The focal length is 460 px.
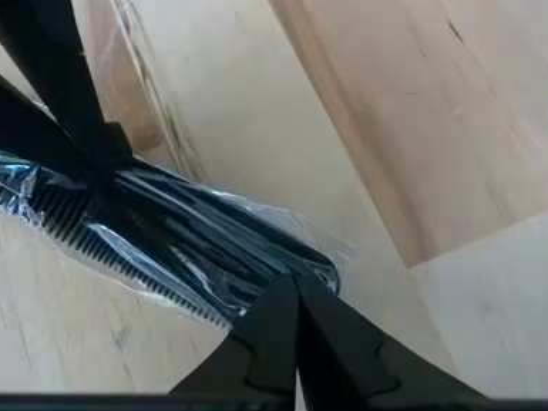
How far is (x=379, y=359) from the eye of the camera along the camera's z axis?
67 millimetres

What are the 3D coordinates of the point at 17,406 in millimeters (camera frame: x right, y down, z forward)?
(-19, 15, 33)

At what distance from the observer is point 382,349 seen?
0.229 ft

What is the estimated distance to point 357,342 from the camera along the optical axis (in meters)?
0.07

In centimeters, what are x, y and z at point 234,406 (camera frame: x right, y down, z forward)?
(-0.3, 1.5, 3.4)

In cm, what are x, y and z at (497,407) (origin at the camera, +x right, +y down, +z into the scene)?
(1.7, 1.5, 3.5)

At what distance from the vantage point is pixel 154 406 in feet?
0.11

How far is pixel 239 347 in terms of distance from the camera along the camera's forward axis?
0.07m

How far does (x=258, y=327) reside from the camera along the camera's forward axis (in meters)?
0.08

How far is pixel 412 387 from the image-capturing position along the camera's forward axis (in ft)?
0.19

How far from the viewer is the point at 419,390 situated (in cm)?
5.8

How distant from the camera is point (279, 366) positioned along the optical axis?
64mm
